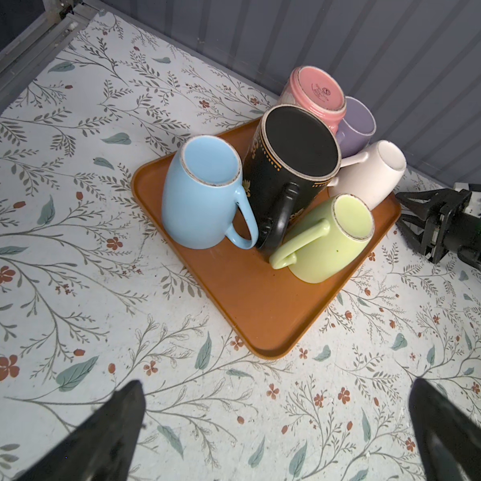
Operator: Tallying items from right to left across the image, does the light blue mug at (205, 193) get tallied before the pink mug at (312, 89)?
Robot: no
Operator: For the shortest reach from an image edge to the yellow-green mug at (330, 236), should the arm enter from the right or left edge?
Robot: right
Operator: If the pink mug at (312, 89) were knocked directly away from the light blue mug at (205, 193), would it slide toward the left or right edge of the picture?
Robot: right
Operator: Which side edge of the image, right or left, would the yellow-green mug at (330, 236) reach first if pushed sideways along the shortest route out?
Robot: right
